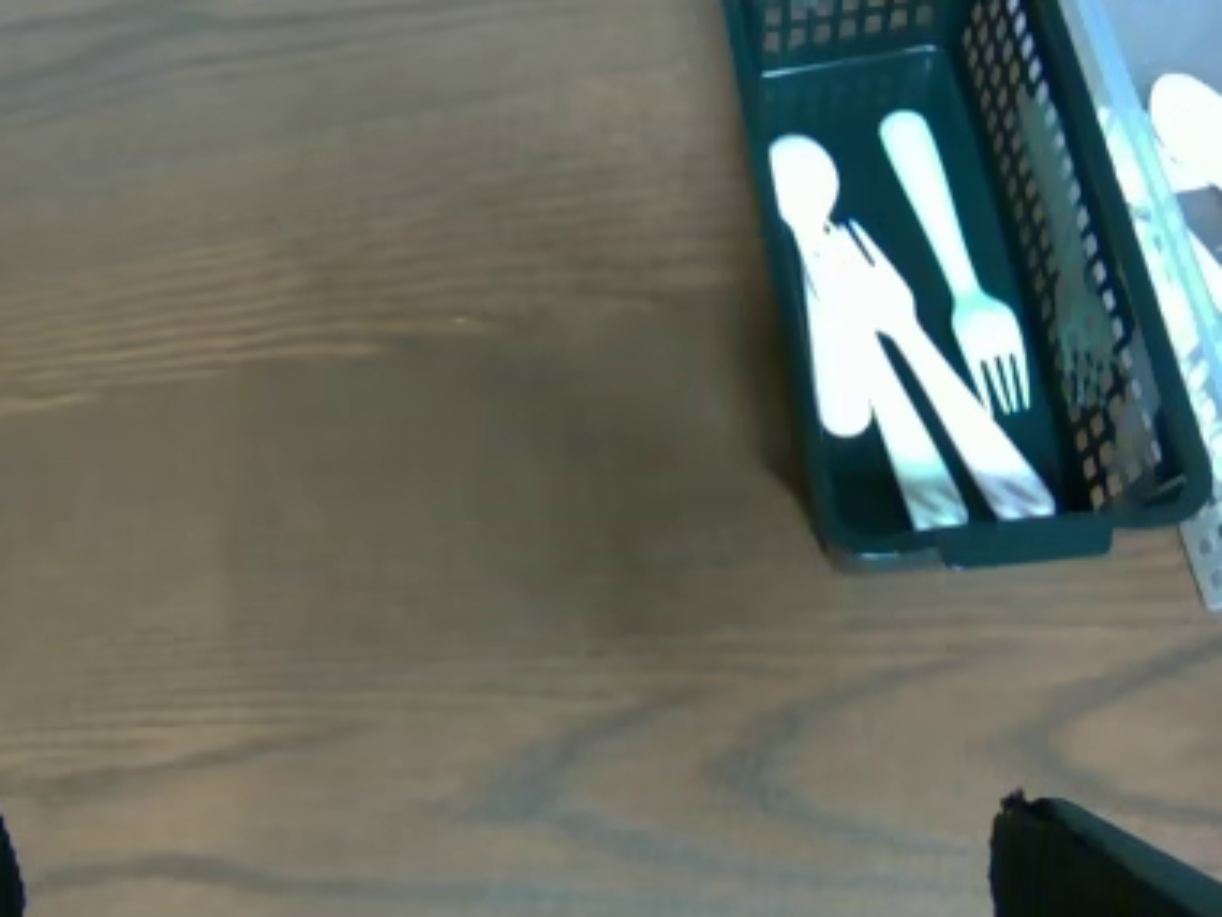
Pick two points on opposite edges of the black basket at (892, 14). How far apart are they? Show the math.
Actual size ≈ 12.9 cm
Edges: (768, 262), (1120, 200)
Size in pixels = √((1120 − 768)² + (262 − 200)²) = 357 px
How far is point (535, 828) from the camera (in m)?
0.427
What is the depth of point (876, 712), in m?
0.417
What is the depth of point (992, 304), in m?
0.453
